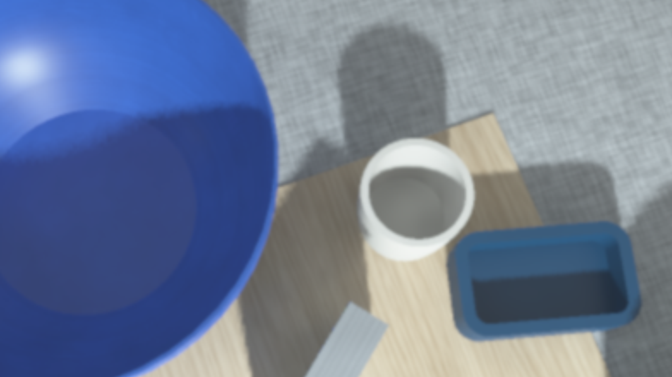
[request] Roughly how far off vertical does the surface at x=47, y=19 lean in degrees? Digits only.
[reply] 27
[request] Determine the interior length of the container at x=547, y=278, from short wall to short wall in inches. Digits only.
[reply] 3.1
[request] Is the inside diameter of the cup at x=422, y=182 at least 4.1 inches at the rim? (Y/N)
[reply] N
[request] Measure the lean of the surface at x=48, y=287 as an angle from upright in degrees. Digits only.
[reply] 90
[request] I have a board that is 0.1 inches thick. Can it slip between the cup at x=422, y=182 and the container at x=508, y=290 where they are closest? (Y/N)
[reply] Y
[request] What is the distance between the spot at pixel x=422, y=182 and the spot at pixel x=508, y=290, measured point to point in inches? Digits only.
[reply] 3.0
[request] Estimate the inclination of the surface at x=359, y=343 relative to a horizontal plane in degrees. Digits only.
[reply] 0
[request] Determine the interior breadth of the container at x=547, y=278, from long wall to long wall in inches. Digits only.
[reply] 1.7
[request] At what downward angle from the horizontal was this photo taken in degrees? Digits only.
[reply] 72
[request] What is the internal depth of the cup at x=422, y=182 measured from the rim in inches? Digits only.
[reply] 1.7
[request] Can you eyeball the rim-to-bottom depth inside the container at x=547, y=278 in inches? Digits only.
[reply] 0.7
